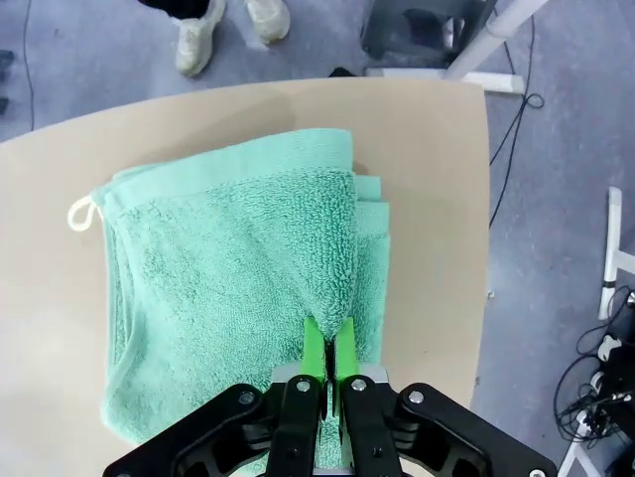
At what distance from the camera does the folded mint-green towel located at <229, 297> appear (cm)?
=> About 18 cm
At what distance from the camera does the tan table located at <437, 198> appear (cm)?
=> About 22 cm
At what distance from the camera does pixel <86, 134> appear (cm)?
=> About 23 cm
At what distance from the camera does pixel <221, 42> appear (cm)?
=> About 103 cm
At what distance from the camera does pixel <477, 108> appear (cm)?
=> About 21 cm
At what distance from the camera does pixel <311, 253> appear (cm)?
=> About 15 cm
